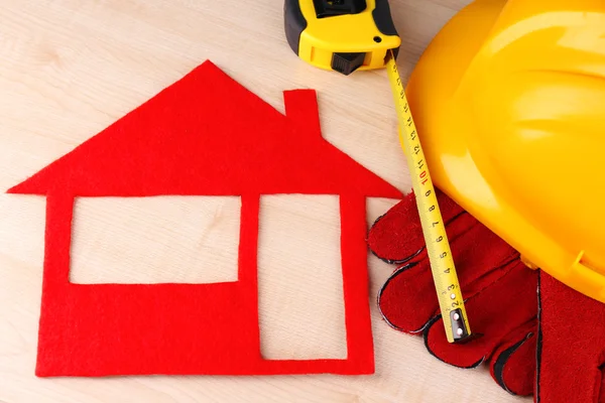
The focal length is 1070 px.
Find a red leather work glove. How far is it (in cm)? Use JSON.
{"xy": [479, 285], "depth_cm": 66.6}
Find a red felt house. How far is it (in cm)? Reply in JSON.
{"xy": [197, 164], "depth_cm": 69.3}
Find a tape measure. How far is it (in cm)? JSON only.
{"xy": [431, 217], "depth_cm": 66.1}
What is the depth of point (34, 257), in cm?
66.5
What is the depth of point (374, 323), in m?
0.670
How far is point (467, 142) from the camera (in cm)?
66.0
